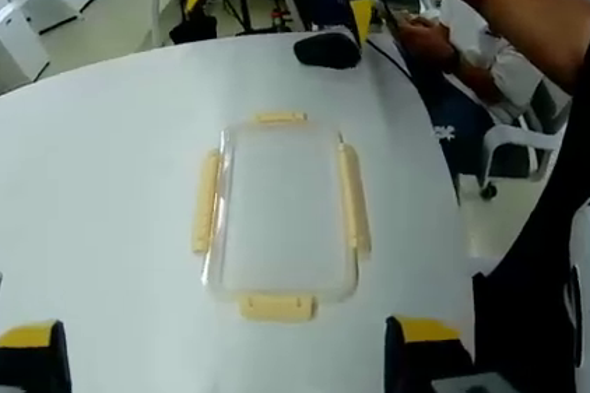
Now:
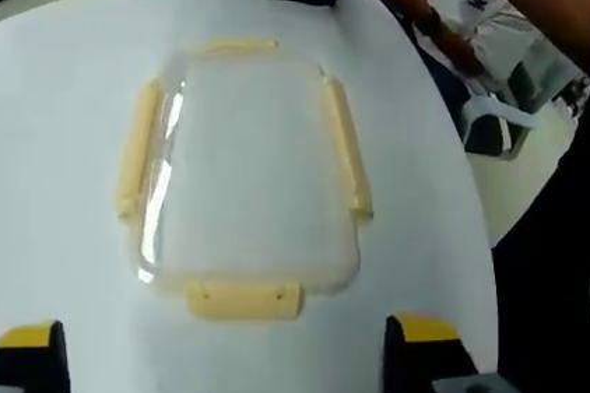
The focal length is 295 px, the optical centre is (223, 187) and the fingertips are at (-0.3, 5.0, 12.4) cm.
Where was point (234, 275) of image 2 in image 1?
[269, 291]
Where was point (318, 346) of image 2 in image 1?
[325, 339]
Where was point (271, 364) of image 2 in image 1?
[292, 351]
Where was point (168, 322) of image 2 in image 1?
[223, 323]
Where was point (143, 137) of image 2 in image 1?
[209, 195]
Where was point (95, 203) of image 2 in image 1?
[165, 238]
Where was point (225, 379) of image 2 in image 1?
[260, 362]
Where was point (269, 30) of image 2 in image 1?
[301, 96]
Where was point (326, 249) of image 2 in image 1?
[334, 273]
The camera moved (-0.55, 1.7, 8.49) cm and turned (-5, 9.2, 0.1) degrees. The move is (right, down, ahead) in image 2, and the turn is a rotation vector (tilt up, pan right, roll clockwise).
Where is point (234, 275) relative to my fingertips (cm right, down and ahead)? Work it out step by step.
Match in image 1: (269, 291)
Lens distortion: too large to triangulate
Depth by eye ≈ 16.7 cm
Right of the camera ≈ 0.6 cm
Down from the camera ≈ 5.2 cm
From the fingertips = (right, down, depth) - fingertips = (0.6, 5.2, 16.7) - (-0.3, 5.0, 12.4) = (0.9, 0.2, 4.3) cm
Would closing now pinch that exact spot? no
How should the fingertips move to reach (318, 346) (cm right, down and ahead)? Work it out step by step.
Match in image 1: (325, 339)
Lens distortion: too large to triangulate
Depth by eye ≈ 14.6 cm
Right of the camera ≈ 5.4 cm
Down from the camera ≈ 9.2 cm
From the fingertips = (right, down, depth) - fingertips = (5.4, 9.2, 14.6) - (-0.3, 5.0, 12.4) = (5.7, 4.2, 2.2) cm
Would closing now pinch that exact spot? no
